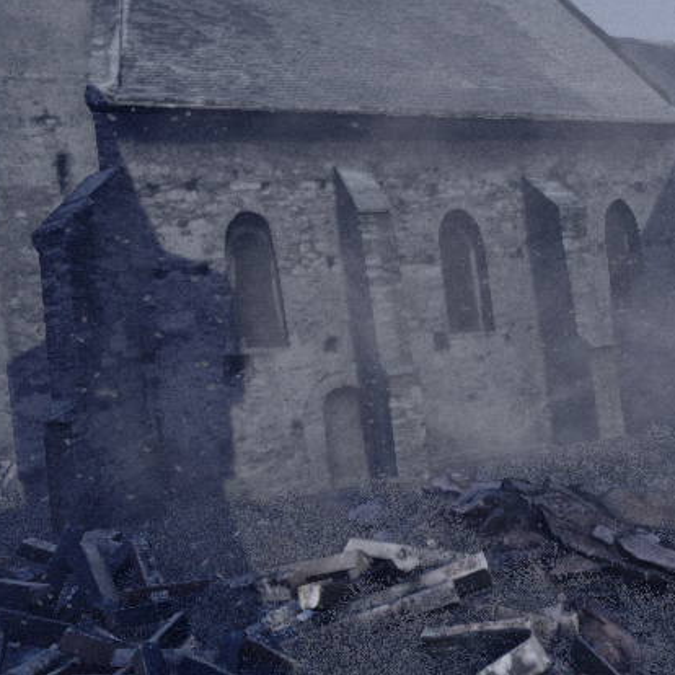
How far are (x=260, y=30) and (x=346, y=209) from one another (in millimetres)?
5301

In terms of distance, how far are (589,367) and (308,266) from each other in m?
5.86

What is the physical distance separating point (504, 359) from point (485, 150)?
179 inches

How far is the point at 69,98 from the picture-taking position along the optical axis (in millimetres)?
11498

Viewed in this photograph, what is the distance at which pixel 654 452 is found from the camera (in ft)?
29.6

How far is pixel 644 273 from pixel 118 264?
1146 centimetres

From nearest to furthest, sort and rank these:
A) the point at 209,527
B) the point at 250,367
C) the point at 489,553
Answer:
the point at 489,553 < the point at 209,527 < the point at 250,367

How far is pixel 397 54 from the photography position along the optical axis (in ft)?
39.7

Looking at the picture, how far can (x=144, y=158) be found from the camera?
9.46 m

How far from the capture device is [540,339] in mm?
11281

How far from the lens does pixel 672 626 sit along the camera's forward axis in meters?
4.16

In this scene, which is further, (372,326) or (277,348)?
(277,348)

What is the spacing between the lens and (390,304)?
361 inches

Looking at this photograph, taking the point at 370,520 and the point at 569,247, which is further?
the point at 569,247

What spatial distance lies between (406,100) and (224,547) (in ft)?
29.7

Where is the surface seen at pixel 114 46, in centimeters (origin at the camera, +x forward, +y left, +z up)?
(1007, 412, 545)

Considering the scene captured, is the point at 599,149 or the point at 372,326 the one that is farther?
the point at 599,149

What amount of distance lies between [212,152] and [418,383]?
564 cm

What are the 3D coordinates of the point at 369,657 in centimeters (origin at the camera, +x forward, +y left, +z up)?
(418, -27, -256)

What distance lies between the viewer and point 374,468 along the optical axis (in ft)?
33.2

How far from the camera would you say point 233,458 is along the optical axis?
31.6ft

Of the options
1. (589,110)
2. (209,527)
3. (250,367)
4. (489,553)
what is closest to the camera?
(489,553)

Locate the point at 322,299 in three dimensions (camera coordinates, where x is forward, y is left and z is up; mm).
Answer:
(10129, 263, 743)
